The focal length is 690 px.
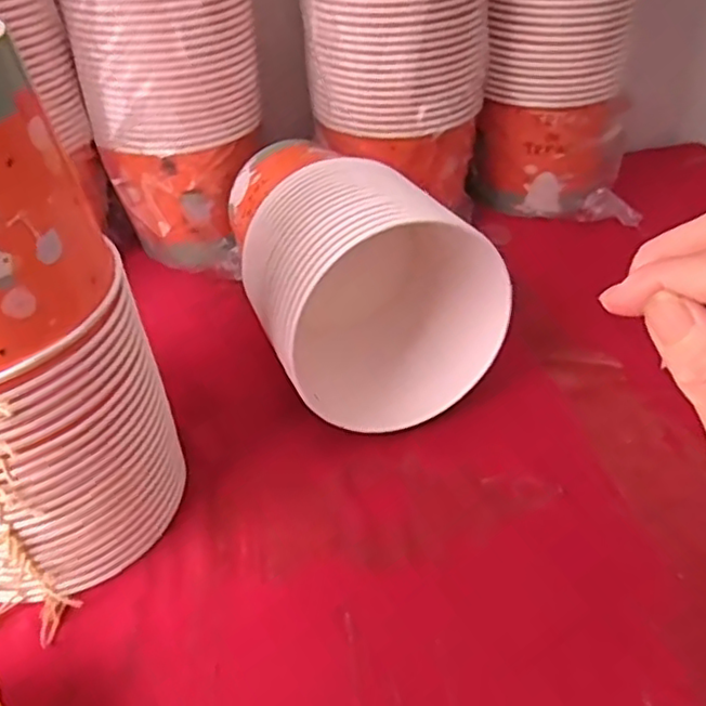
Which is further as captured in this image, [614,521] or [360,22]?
[360,22]

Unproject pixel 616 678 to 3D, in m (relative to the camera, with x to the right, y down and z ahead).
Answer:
(0.144, 0.177, 0.381)

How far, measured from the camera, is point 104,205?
0.686 meters

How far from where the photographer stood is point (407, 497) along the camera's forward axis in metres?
0.479

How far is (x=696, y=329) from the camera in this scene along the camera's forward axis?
227mm

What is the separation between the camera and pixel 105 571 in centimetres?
43.3

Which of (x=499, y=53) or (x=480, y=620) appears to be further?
(x=499, y=53)

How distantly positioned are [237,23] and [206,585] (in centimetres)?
47.1

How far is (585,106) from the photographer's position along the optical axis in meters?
0.690

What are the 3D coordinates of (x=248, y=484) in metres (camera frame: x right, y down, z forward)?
(-0.074, 0.093, 0.489)

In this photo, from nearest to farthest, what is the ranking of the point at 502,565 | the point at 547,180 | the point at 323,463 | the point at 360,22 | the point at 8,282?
the point at 8,282
the point at 502,565
the point at 323,463
the point at 360,22
the point at 547,180

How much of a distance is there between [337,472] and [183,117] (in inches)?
13.63

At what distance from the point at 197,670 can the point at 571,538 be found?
0.799ft

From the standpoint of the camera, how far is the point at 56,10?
587mm

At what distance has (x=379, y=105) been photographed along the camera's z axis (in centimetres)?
62.6

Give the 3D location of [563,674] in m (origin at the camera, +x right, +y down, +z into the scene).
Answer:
(0.116, 0.177, 0.386)

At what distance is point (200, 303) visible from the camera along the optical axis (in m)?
0.649

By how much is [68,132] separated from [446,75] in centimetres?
35.0

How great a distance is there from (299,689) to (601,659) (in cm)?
16.8

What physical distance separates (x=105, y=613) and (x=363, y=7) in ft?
1.643

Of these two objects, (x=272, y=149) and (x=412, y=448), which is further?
(x=272, y=149)

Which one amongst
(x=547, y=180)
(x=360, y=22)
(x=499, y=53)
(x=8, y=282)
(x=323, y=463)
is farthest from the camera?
(x=547, y=180)

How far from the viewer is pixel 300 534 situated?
0.460 m
